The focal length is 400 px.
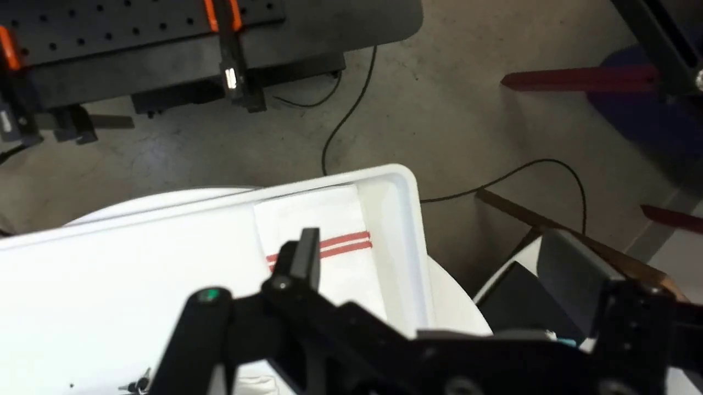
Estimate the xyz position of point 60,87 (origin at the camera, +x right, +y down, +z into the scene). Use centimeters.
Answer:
(-28.0, -10.7, 38.8)

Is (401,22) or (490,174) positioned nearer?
(401,22)

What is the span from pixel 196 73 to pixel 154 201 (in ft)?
0.659

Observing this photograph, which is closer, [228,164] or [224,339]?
[224,339]

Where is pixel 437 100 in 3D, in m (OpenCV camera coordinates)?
(0.285, -0.324, 1.335)

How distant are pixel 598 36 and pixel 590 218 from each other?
0.630 m

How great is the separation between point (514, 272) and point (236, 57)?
796mm

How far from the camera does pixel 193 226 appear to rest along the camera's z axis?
0.536 meters

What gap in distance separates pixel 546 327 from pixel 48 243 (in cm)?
98.9

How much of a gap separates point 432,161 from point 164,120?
0.874m

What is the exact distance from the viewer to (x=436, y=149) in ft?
4.505

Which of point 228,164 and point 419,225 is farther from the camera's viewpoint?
point 228,164

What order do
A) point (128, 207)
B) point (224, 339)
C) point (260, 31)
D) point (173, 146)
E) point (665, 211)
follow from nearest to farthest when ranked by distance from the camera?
point (224, 339)
point (260, 31)
point (128, 207)
point (173, 146)
point (665, 211)

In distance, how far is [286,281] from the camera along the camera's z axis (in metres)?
0.116

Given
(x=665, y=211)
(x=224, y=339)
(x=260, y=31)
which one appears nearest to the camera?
(x=224, y=339)

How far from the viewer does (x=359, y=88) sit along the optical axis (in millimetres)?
1299

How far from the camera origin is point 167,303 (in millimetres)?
550

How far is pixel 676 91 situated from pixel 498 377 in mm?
402

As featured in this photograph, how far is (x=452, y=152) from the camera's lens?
4.528ft

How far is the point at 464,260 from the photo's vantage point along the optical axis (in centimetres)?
145.9

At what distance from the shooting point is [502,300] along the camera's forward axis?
94.7cm

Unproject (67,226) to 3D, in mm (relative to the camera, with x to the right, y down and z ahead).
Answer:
(-350, 36, 499)

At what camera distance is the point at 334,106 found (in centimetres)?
130.3
